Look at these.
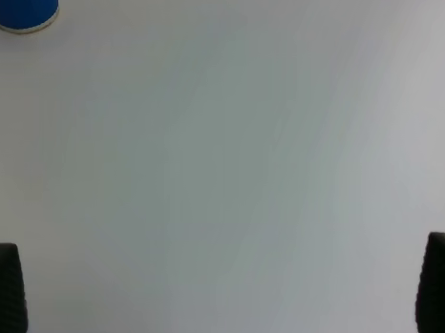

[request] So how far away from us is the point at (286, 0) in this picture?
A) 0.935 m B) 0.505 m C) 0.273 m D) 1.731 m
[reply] B
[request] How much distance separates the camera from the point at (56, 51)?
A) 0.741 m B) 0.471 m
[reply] B
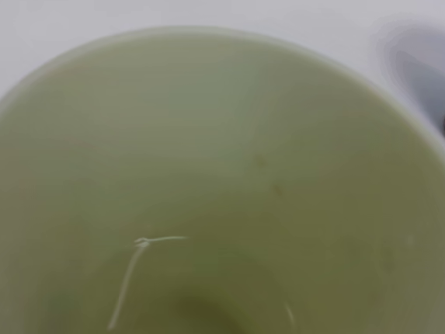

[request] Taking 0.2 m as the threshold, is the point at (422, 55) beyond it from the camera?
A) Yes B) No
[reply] A
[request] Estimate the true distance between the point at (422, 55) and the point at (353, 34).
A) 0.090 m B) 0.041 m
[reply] B
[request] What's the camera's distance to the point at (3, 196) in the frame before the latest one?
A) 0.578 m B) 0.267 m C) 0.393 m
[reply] C
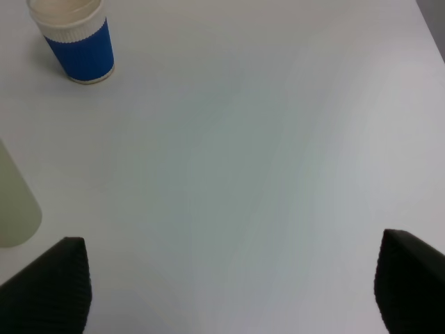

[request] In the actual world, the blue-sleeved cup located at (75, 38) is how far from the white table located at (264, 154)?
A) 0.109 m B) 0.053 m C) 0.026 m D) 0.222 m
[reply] D
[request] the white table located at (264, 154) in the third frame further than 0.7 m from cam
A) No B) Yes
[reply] A
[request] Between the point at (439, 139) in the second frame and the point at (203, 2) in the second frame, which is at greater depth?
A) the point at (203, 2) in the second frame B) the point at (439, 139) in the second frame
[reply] A
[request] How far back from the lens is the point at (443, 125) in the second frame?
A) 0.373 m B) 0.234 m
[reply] B
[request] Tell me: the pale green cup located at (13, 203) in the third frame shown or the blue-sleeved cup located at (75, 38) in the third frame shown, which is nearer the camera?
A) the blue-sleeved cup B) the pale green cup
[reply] B
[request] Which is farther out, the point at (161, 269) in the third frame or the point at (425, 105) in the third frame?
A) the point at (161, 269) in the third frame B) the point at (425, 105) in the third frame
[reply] B
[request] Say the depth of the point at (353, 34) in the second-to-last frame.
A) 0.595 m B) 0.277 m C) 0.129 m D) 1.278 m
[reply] B
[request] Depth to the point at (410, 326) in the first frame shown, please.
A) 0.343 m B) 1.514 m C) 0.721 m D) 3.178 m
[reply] A
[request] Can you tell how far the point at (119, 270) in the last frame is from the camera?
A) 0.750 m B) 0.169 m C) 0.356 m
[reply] C
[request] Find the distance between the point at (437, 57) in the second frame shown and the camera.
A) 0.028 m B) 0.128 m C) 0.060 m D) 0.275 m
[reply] D
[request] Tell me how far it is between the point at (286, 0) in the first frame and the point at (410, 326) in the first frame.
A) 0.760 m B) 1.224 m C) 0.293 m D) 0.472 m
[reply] C
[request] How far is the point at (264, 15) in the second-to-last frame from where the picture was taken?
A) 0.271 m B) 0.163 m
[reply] A
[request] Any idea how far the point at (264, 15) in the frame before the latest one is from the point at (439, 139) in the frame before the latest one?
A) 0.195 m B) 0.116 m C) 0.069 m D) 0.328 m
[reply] B
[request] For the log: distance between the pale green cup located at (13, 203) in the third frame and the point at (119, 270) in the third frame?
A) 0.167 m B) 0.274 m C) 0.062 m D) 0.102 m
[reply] D
